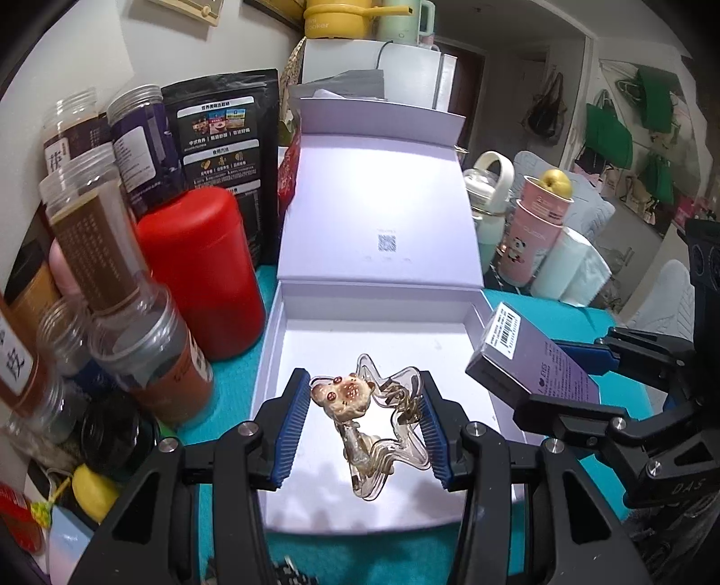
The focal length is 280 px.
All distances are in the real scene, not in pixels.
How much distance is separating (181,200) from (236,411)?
0.636ft

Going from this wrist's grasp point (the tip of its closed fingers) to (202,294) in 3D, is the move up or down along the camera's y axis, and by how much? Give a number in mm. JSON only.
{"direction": "up", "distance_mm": 43}

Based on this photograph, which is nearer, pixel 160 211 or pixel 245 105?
pixel 160 211

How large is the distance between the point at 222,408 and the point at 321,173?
28.1cm

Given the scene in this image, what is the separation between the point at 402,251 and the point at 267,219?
0.556ft

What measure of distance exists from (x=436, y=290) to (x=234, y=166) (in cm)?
25.9

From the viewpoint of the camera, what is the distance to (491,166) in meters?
0.34

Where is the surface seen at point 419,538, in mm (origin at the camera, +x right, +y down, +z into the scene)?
(47, 182, 153)

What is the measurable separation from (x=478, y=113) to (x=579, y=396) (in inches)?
146.46

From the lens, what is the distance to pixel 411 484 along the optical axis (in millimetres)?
186

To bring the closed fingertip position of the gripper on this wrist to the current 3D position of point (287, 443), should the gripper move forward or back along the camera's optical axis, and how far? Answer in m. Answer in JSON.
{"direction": "back", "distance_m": 0.052}

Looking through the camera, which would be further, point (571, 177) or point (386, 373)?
point (571, 177)

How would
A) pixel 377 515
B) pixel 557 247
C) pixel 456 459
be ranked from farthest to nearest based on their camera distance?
pixel 557 247
pixel 377 515
pixel 456 459

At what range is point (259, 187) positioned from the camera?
285mm

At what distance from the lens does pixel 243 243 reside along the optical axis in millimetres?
226

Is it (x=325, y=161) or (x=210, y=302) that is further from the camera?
(x=325, y=161)

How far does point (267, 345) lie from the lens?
0.721 feet

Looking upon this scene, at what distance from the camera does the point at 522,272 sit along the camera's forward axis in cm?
39.4

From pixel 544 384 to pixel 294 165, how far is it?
0.32 meters

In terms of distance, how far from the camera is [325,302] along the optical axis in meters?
0.29

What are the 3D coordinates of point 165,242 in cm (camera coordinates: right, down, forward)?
(-14.2, -4.5, 16.4)

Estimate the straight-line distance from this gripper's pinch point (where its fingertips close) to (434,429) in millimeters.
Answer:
55

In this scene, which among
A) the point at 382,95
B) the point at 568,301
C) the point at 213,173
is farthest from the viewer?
the point at 382,95

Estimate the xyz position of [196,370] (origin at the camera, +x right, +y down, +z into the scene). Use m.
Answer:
(-0.131, 0.053, 0.191)

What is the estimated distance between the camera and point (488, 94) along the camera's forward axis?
2.26 m

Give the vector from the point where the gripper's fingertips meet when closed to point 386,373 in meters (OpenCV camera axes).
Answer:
(0.028, 0.033, 0.135)

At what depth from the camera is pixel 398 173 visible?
1.035 feet
